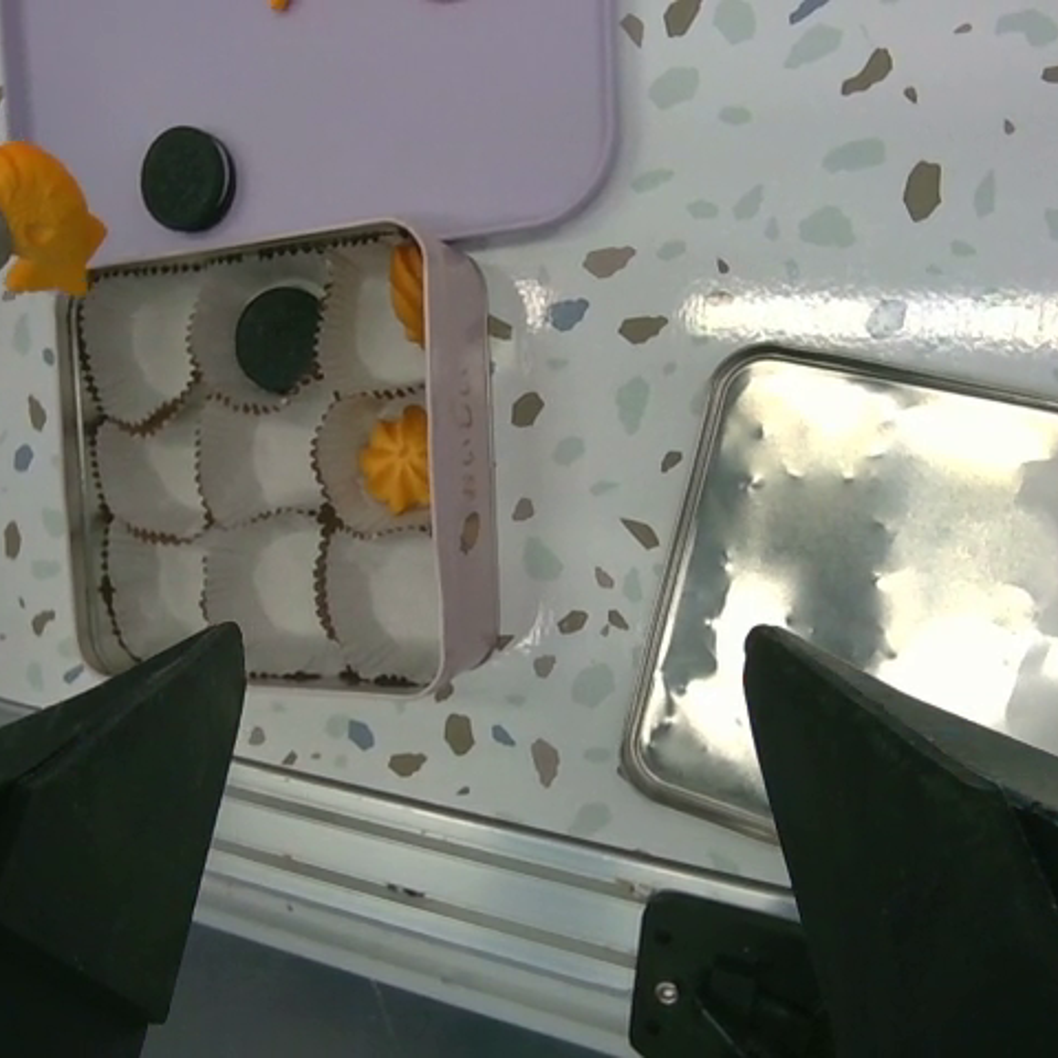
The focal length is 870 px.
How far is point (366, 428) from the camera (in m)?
0.366
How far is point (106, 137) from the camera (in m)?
0.421
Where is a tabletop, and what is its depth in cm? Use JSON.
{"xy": [571, 574], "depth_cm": 36.2}
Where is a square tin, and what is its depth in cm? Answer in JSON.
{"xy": [466, 441], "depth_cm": 34.3}
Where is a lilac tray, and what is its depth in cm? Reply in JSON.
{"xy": [441, 113], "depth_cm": 36.2}
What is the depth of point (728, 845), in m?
0.349
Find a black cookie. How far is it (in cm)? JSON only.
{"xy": [281, 331], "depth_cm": 37.9}
